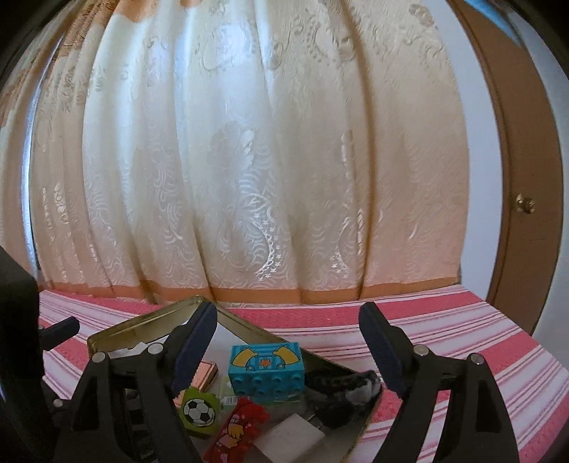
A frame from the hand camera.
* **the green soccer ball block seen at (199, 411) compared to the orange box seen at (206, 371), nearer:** the green soccer ball block
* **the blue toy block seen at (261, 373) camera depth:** 15.5 cm
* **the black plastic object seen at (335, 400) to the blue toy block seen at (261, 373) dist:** 6.5 cm
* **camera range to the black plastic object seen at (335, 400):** 14.1 cm
